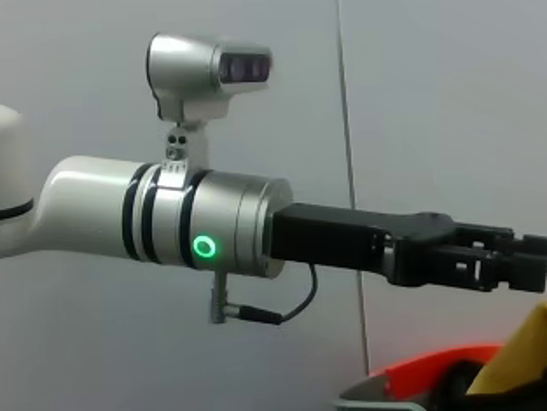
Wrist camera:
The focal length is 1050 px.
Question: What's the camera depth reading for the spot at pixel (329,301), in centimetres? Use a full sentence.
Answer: Along the camera's viewing axis, the spot at pixel (329,301) is 80.4 cm out.

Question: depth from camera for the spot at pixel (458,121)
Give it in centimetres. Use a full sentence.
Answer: Relative to the camera, the spot at pixel (458,121) sits at a depth of 81.7 cm.

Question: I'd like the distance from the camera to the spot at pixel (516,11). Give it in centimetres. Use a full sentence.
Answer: By my estimate, the spot at pixel (516,11) is 82.5 cm from the camera.

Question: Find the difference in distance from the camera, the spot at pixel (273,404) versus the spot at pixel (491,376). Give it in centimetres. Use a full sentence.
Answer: The additional distance from the camera to the spot at pixel (273,404), beyond the spot at pixel (491,376), is 18.1 cm.

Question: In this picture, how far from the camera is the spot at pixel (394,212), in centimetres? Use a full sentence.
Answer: From the lens, the spot at pixel (394,212) is about 80.9 cm away.

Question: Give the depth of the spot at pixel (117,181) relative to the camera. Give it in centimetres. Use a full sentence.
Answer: From the viewpoint of this photo, the spot at pixel (117,181) is 64.0 cm away.

